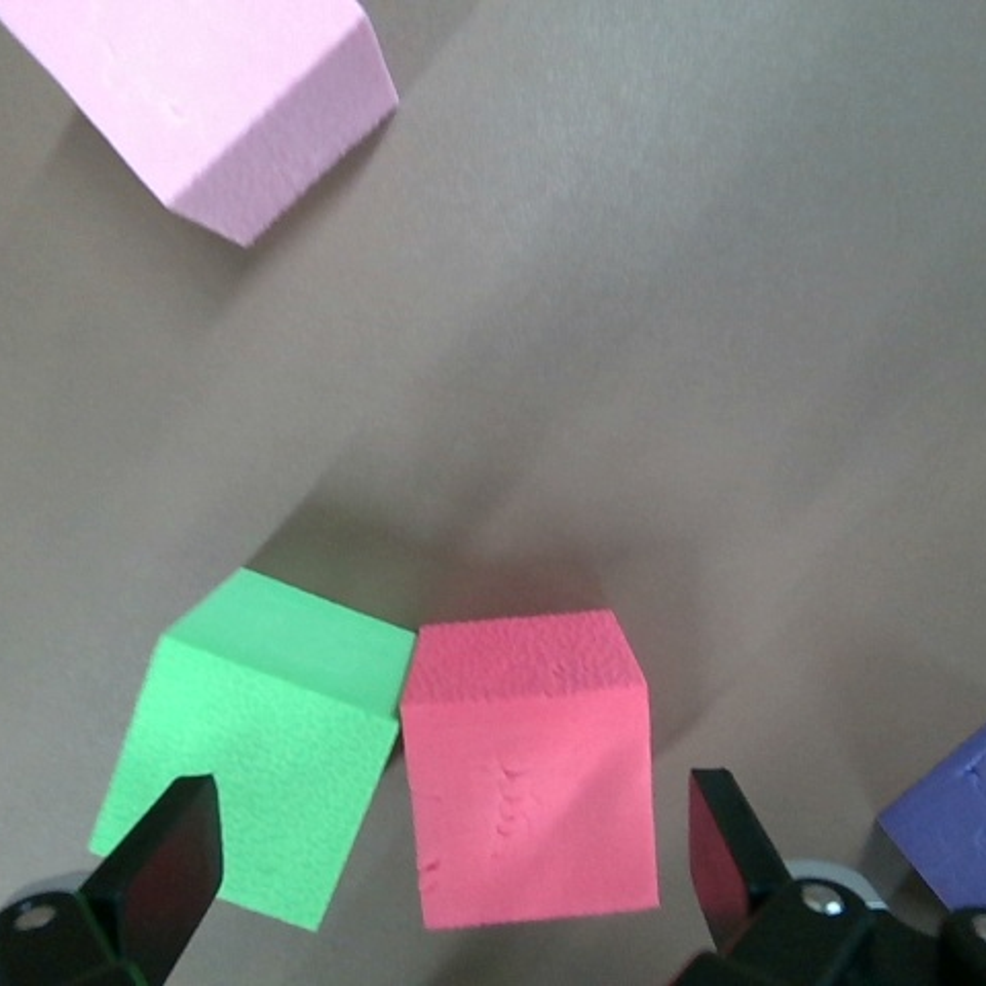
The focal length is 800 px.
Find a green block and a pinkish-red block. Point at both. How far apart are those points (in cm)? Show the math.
Green block: pixel (272, 689), depth ≈ 18.8 cm
Pinkish-red block: pixel (524, 709), depth ≈ 19.2 cm
Offset across the image ≈ 6.0 cm
Depth offset = 19.2 - 18.8 = 0.4 cm
Total distance = √(offset across the image² + depth offset²) = √(6.0² + 0.4²) = 6.0 cm
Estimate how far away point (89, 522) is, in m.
0.24
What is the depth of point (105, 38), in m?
0.16
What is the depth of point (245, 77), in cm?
16.5
